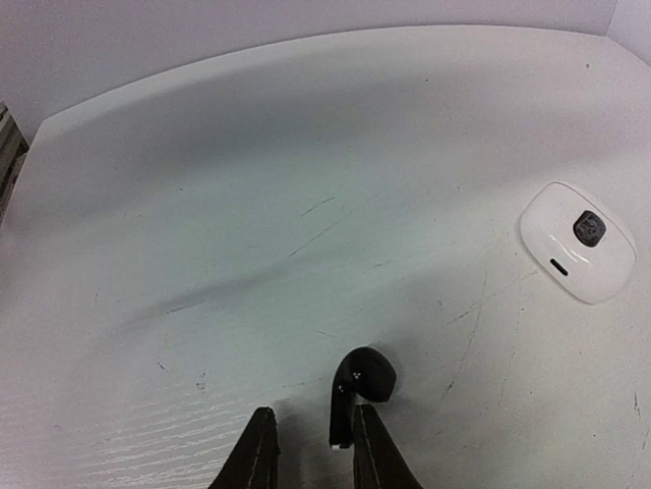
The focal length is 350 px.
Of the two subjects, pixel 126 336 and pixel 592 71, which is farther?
pixel 592 71

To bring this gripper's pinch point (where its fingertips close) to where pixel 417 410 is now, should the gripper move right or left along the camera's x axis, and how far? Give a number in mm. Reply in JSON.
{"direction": "right", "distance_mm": 32}

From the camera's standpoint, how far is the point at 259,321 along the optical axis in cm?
11.9

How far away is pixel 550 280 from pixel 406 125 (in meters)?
0.110

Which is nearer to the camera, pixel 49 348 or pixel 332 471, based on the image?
pixel 332 471

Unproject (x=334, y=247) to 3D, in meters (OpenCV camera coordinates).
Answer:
(0.006, 0.001, 0.136)

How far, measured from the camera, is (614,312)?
0.109m

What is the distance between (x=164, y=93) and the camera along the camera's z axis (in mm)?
219

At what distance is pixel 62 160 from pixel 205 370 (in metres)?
0.183

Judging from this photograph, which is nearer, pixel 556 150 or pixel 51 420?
pixel 51 420

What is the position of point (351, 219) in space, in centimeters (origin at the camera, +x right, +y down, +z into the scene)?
(1.4, -1.1, 14.3)

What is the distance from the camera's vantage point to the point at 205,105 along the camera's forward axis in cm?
20.3

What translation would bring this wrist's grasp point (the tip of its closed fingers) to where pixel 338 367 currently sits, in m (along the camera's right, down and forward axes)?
(0.007, -0.013, 0.015)

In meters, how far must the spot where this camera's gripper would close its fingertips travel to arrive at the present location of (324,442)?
0.008

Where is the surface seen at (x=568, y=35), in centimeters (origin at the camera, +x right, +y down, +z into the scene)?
(30.8, -25.9, 30.1)

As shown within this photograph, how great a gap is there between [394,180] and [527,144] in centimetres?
9.1

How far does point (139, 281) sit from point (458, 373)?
125 mm

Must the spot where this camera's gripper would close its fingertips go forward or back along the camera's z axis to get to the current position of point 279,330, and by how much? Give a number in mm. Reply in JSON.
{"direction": "forward", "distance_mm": 24}

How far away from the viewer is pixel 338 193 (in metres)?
0.152

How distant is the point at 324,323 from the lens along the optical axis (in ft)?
0.386

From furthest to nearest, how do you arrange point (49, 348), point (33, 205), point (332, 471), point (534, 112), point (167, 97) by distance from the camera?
point (167, 97), point (534, 112), point (33, 205), point (49, 348), point (332, 471)

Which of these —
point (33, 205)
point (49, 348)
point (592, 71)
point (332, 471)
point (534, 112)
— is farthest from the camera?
point (592, 71)

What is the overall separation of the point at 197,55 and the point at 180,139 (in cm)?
11.4

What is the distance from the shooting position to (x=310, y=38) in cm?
25.8

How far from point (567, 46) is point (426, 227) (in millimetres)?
341

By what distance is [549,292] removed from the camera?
0.387 ft

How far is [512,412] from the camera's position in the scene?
9.4cm
